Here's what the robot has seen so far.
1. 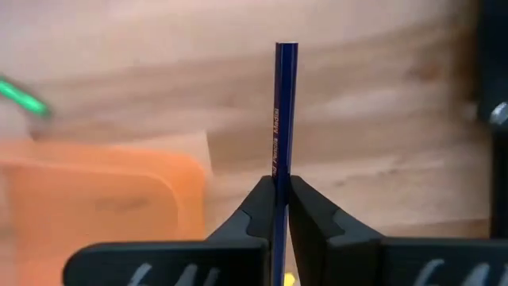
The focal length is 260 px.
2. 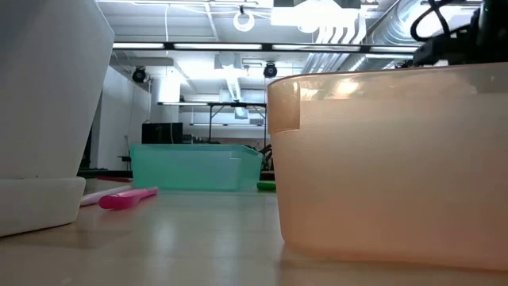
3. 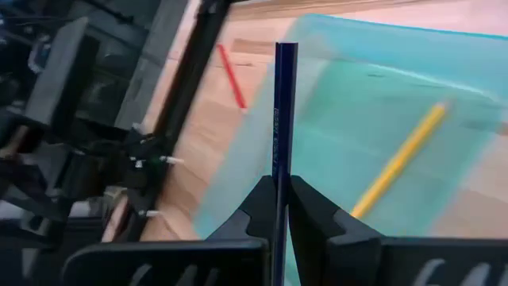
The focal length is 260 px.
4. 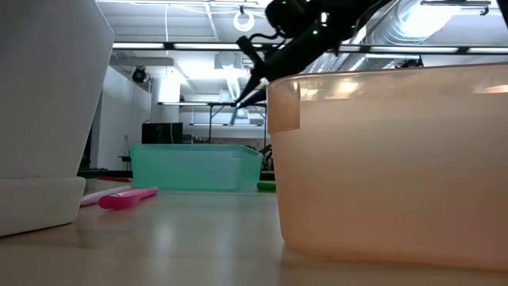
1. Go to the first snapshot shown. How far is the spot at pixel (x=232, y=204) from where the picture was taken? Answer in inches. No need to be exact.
8
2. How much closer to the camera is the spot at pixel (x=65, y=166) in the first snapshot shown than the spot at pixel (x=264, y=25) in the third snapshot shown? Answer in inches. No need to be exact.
7
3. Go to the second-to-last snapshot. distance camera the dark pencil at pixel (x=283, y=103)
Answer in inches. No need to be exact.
4
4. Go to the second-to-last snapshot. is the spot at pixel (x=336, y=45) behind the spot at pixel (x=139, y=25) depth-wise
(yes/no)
No
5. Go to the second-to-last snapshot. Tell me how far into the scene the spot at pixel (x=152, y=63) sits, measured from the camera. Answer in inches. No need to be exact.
113
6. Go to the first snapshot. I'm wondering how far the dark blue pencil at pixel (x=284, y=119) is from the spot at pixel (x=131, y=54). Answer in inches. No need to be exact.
6
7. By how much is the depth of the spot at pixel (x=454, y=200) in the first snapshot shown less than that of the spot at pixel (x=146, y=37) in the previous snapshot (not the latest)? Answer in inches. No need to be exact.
118
